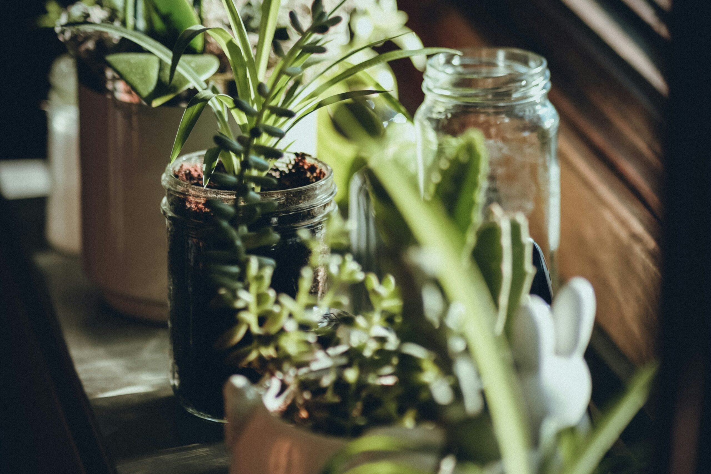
Which is nearer to the camera, would you say: the clear glass container located at (197, 295) or the empty glass jar located at (504, 128)? Answer: the clear glass container
the terracotta pot located at (128, 197) further from lens than the blurred white object located at (64, 158)
Reply YES or NO. Answer: NO
For this image, determine the depth of the spot at (689, 97). Measure in mm. Answer: 365 millimetres
distance from camera to the spot at (677, 112)? Measure in mm. Answer: 367 millimetres
what is distance of the spot at (279, 219) to the camera
Measure in mm. Answer: 508 millimetres
please estimate depth for the spot at (515, 147)
Measure in mm. Answer: 618 millimetres
Distance between the blurred white object located at (64, 158) and the empty glass jar located at (504, 128) please
Measure in mm. Answer: 328 millimetres
Roughly how far is the spot at (515, 147) from the clear glass container located at (197, 295) in the actual scene? Measure in mm. Answer: 220 millimetres
